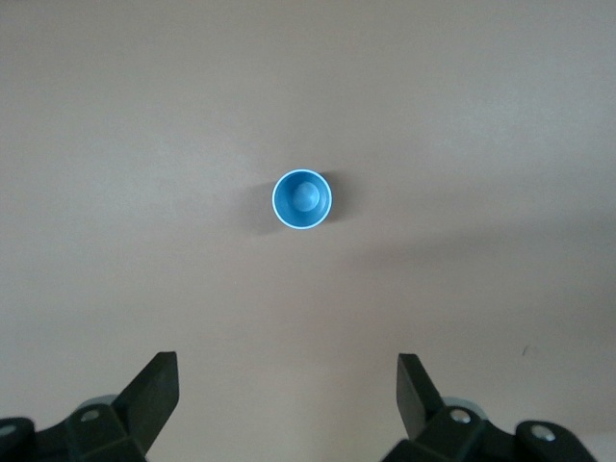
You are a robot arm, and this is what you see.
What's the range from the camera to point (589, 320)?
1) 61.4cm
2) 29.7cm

1

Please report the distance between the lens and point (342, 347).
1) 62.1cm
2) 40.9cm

1

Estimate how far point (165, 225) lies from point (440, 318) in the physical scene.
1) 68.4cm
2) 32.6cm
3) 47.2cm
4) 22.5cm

3

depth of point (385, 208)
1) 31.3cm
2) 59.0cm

2

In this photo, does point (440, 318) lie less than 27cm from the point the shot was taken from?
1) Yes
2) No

2

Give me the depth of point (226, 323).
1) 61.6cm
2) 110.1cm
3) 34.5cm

1

